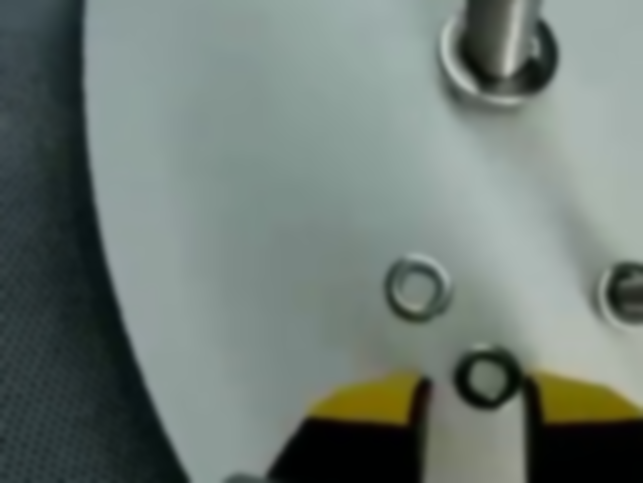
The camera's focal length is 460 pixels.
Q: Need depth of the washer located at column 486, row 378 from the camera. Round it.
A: Approx. 13 cm
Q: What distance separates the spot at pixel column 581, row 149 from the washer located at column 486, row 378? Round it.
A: Approx. 8 cm
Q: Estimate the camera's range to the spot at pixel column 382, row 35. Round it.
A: Approx. 15 cm
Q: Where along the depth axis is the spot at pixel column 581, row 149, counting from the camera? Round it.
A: Approx. 13 cm
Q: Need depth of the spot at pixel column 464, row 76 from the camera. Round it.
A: Approx. 13 cm
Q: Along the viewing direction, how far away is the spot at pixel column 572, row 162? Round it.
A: Approx. 13 cm
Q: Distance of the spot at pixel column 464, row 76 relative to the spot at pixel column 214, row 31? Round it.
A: Approx. 11 cm
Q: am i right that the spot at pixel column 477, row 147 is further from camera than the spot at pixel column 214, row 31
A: No
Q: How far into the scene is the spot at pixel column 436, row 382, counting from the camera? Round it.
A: Approx. 13 cm
